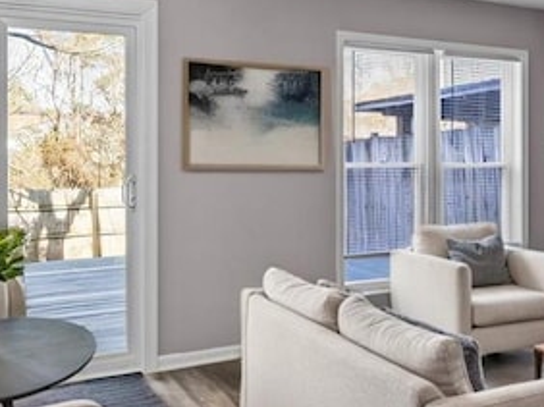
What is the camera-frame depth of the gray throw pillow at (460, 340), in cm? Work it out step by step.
Edge pixels: (388, 308), (480, 391)
Actual span parallel to the image plane ≈ 39.5 cm
Span in the image = √((480 − 388)² + (391 − 308)²) = 124 px
Focal length ≈ 620 px
Distance = focal length × actual span / span in the image = 620 × 39.5 / 124 = 197.5 cm
